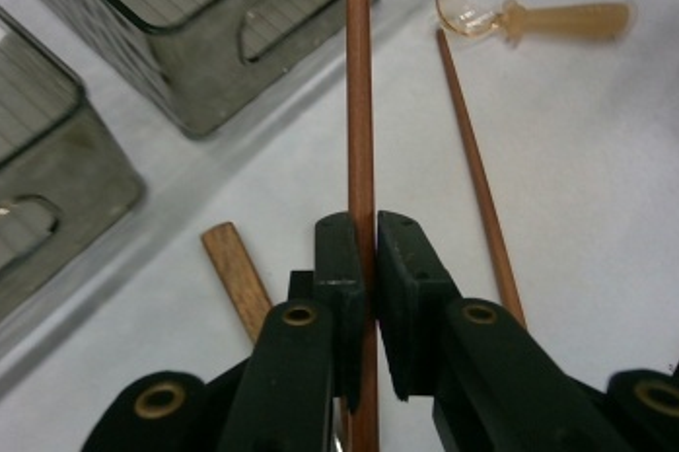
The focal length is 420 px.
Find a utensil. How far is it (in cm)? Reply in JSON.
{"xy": [596, 20], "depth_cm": 25.1}
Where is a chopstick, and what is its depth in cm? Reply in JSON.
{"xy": [504, 277], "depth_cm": 20.4}
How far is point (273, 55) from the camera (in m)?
0.201
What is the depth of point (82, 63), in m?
0.218
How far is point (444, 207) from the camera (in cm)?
21.5
